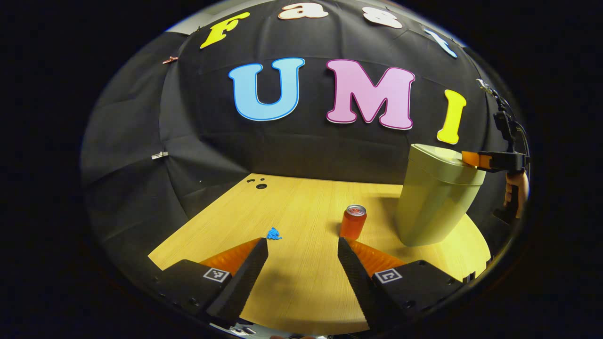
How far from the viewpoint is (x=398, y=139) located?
507mm

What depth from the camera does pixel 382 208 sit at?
1.682ft

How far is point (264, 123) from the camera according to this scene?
1.982ft

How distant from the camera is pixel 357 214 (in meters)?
0.341

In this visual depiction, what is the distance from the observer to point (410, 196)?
33.6 cm

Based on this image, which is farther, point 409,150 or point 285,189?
point 285,189

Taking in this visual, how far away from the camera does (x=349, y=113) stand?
515 millimetres

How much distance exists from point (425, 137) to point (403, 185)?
0.896 feet

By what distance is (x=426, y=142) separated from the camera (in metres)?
0.443

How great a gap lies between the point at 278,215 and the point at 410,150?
48.4cm

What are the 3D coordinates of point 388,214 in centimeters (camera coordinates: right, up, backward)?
(32.1, -17.2, -47.5)

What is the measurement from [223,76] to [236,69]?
78 millimetres

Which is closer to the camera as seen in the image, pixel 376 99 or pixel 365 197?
pixel 376 99

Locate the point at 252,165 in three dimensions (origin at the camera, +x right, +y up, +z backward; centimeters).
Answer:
(-25.8, 4.6, -76.2)

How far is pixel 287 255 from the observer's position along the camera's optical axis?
334mm

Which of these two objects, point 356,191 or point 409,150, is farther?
point 356,191

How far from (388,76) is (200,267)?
71.3 cm
